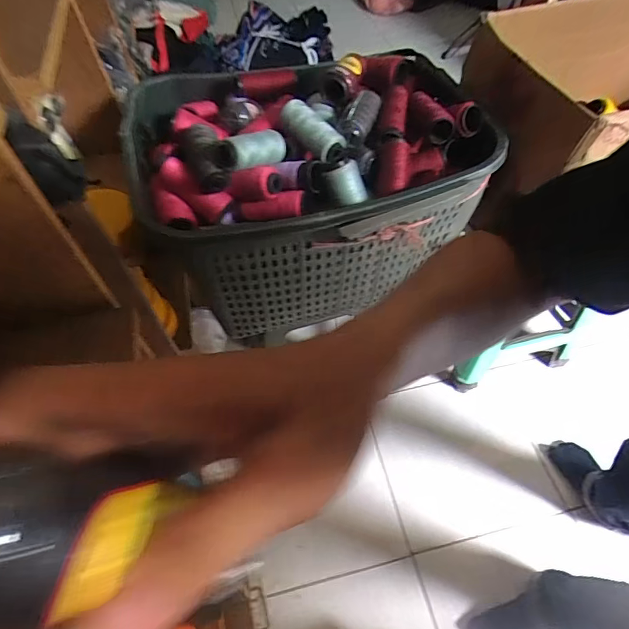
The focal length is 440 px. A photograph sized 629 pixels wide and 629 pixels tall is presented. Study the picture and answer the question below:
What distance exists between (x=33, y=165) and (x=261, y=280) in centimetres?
31.7

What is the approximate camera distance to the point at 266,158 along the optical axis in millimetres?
620

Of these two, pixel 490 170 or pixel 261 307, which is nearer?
pixel 490 170

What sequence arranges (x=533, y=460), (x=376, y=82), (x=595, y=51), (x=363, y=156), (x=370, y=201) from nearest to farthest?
1. (x=370, y=201)
2. (x=363, y=156)
3. (x=376, y=82)
4. (x=595, y=51)
5. (x=533, y=460)

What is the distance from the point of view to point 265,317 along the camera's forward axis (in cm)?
77.7

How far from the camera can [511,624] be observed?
35.81 inches

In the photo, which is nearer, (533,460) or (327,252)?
(327,252)

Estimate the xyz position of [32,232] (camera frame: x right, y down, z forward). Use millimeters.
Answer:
(-335, -97, 522)

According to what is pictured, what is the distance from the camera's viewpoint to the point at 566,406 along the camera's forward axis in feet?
3.739

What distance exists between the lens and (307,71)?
747 mm

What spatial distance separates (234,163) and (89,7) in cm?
60.6

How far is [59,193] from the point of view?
20.14 inches

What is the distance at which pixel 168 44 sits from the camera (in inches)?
50.44

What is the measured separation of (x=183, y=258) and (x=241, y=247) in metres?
0.085

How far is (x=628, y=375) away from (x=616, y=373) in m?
0.025

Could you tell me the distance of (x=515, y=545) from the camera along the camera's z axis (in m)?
1.013

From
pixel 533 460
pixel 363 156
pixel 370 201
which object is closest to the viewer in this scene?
pixel 370 201

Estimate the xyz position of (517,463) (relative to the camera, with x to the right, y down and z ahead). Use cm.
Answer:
(51.5, 38.0, 111.7)

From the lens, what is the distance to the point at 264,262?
62.9 cm

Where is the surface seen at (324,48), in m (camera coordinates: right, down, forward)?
(0.041, -1.062, 1.755)

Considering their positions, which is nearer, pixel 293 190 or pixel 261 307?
pixel 293 190

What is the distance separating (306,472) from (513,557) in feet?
3.617

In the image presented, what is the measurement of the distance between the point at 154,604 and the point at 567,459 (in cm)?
122.3
